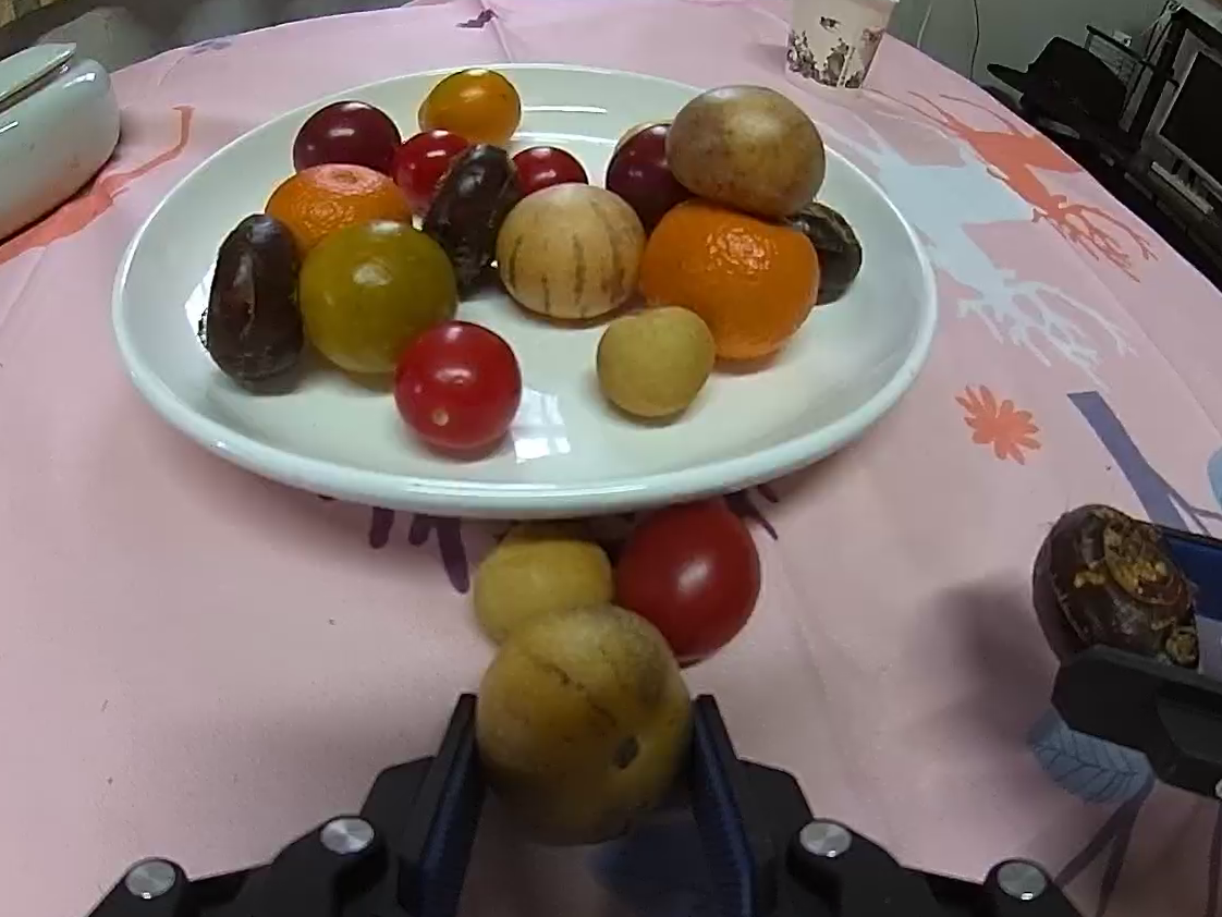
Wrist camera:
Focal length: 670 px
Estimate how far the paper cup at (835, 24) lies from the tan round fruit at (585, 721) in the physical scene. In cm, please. 42.5 cm.
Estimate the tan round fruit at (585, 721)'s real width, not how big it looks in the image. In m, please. 0.034 m.
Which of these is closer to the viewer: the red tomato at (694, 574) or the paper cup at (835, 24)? The red tomato.
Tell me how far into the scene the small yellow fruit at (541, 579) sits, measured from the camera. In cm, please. 12.4 cm.
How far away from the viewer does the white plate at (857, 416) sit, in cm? 13.1 cm.
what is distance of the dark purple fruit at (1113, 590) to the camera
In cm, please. 9.1 cm.
